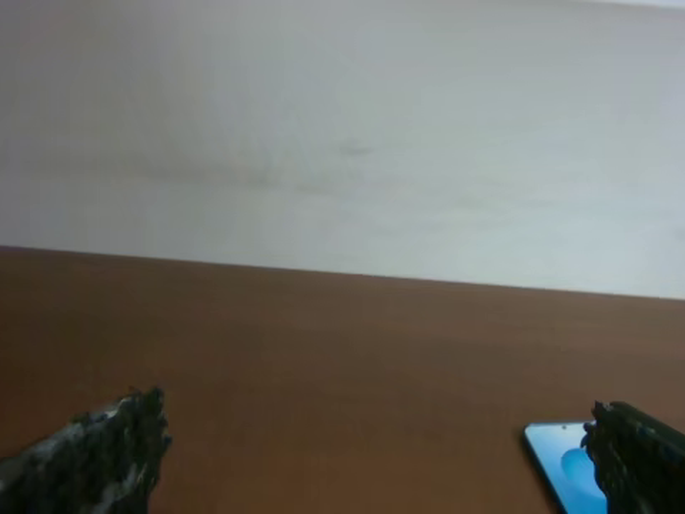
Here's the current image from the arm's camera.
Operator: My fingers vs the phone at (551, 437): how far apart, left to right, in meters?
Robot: 0.134 m right
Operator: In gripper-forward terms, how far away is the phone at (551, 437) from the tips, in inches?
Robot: Roughly 7.9 in
